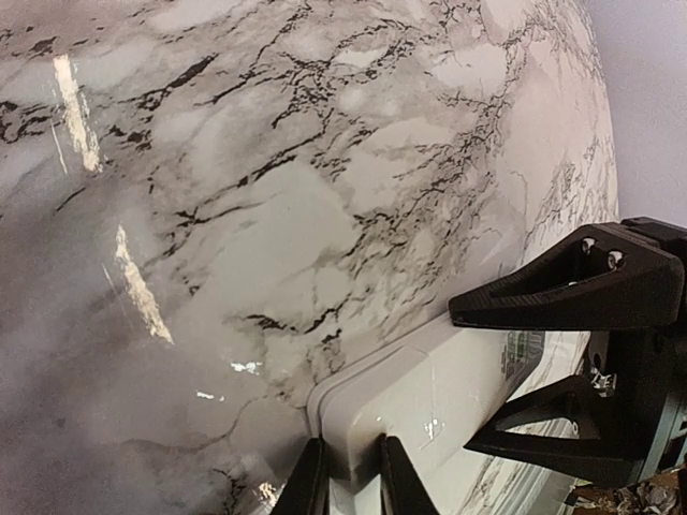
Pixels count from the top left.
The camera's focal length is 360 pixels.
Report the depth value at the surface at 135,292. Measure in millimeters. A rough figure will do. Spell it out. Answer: Sixty-two millimetres
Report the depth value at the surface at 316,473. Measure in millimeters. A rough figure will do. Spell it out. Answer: Seventy-three millimetres
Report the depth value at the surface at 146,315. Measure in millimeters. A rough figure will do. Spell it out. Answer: Sixty-four millimetres
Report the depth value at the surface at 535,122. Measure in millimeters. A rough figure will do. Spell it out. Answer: One hundred eighty-eight millimetres
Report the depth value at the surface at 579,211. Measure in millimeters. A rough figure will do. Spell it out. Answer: Two hundred seventy-three millimetres
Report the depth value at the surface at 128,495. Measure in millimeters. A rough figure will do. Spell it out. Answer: Sixty-one millimetres
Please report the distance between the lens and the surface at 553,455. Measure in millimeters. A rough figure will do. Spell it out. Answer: One hundred seventeen millimetres
